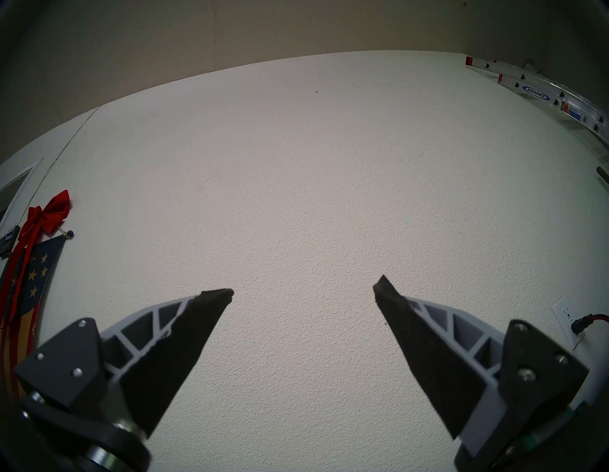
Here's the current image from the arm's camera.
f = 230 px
Depth check: which is nearer the camera, pixel x=363, y=71 or pixel x=424, y=260?

Pixel x=424, y=260 is the nearer one.

I need to know which is nearer the camera, pixel x=146, y=104 or pixel x=300, y=150.

Pretty sure it's pixel x=300, y=150.

distance pixel x=146, y=104 and pixel x=265, y=22
In inches, please.

The distance is about 36.9 in.

is pixel x=373, y=308 behind pixel x=265, y=22 depth-wise

nope

